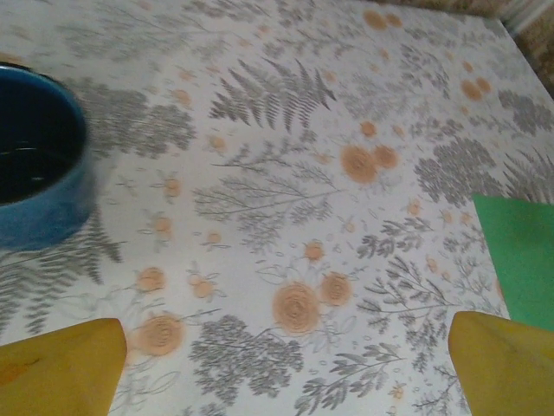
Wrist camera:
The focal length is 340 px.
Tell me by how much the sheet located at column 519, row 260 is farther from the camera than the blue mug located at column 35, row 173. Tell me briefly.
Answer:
The gap is 156 mm.
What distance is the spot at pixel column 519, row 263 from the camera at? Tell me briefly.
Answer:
396 mm or so.
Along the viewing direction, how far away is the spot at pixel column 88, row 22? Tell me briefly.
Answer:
Approximately 318 mm.
